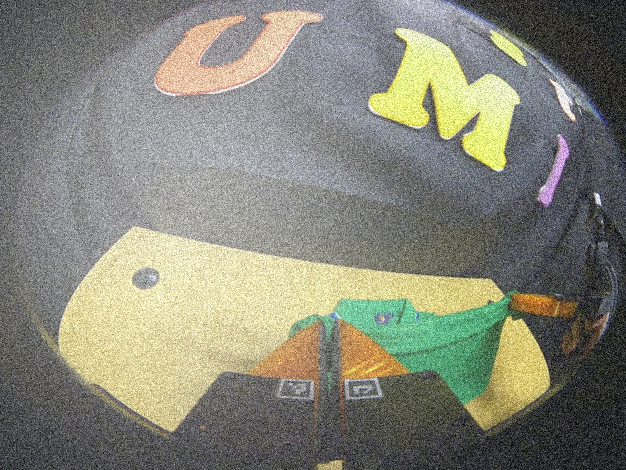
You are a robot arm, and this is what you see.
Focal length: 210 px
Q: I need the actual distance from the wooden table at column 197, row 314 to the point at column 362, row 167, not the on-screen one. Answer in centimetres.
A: 35.9 centimeters
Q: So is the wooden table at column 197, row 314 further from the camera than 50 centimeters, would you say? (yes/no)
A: no
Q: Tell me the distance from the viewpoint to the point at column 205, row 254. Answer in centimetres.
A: 35.9 centimeters
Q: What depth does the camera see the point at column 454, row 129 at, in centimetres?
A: 26.4 centimeters
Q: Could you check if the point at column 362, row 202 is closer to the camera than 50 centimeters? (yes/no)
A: yes
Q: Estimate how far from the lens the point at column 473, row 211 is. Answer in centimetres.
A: 35.8 centimeters
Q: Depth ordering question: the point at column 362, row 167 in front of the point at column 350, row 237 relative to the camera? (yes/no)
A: yes
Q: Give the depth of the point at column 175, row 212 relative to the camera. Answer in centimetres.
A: 34.1 centimeters
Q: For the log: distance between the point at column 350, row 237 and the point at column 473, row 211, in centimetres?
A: 29.0 centimeters
